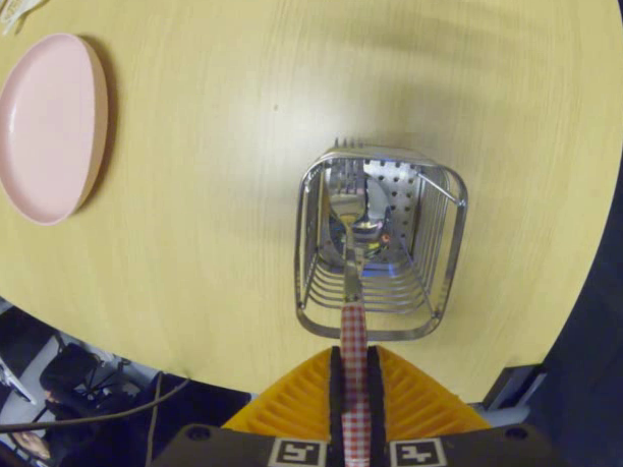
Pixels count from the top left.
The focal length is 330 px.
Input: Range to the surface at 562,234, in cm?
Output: 23.6
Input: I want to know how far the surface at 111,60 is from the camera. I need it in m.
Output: 0.222
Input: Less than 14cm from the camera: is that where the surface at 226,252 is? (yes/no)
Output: No
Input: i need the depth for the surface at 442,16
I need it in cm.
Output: 18.6
